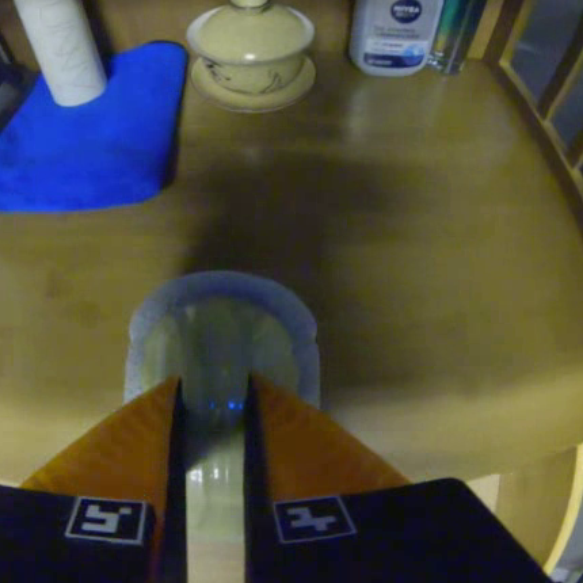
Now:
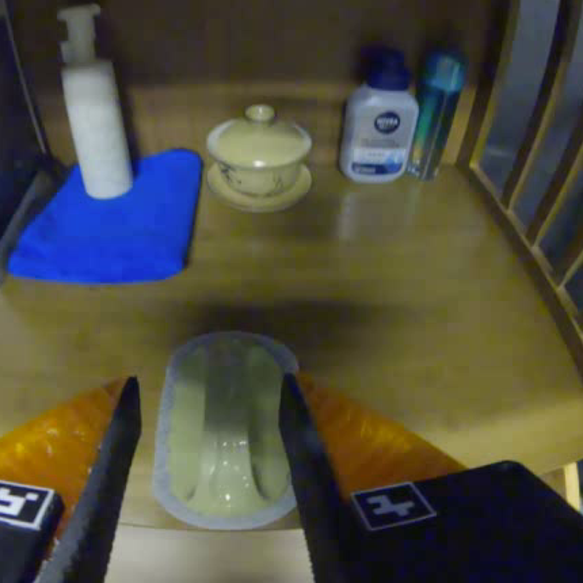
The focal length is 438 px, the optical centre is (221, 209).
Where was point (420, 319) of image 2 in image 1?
[443, 252]
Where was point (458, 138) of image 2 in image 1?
[488, 32]
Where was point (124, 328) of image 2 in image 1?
[99, 267]
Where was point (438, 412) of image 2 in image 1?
[457, 374]
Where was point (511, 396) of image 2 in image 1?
[537, 353]
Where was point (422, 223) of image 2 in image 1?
[446, 130]
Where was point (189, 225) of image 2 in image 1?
[170, 137]
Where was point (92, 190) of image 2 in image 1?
[60, 98]
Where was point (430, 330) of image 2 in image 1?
[454, 266]
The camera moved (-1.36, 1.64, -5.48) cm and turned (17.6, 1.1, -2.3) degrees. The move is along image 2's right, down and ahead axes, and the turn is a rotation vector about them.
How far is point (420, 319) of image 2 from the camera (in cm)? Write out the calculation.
Same point in image 1: (443, 252)
Lens distortion: too large to triangulate
Depth by eye ≈ 26.7 cm
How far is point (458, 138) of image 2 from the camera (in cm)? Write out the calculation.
Same point in image 1: (488, 32)
Lens distortion: too large to triangulate
Depth by eye ≈ 38.8 cm
